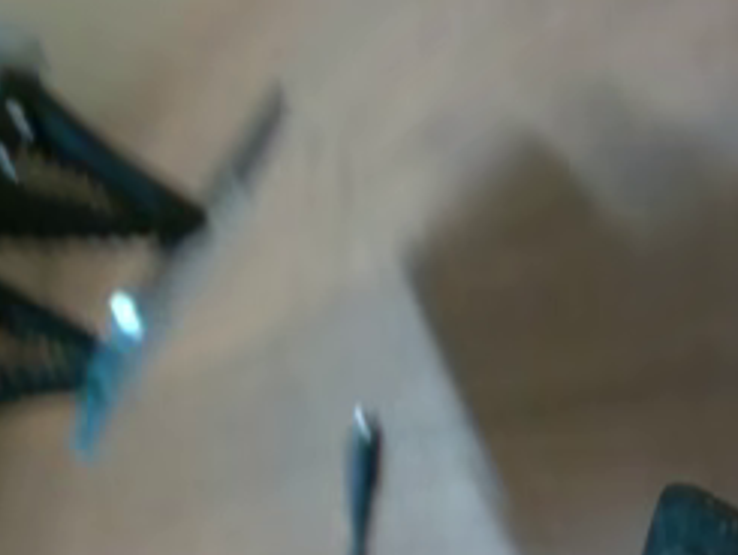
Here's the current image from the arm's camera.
Input: Report the depth value at the surface at (600, 227). Use inches. No need to be exact.
Output: 12 inches
Input: which one is more distant the surface at (667, 387) or the surface at (275, 7)
Output: the surface at (275, 7)
Input: Please estimate how far the surface at (402, 496) lies from the surface at (233, 321). Use inches. No need to be exact.
Output: 8 inches
